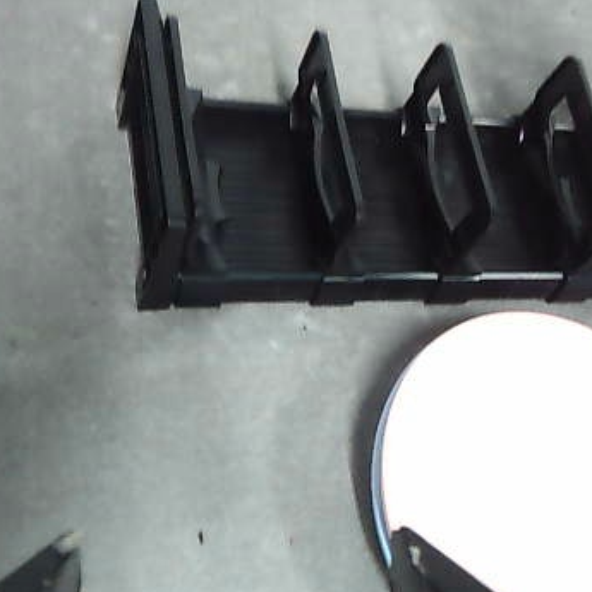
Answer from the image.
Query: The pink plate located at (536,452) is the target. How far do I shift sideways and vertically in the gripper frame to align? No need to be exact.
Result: 16 cm right, 12 cm down
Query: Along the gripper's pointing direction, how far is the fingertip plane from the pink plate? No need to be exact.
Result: 27 cm
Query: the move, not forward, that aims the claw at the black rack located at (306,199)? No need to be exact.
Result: 4 cm right, 1 cm up
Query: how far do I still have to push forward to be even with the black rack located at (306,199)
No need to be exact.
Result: 33 cm
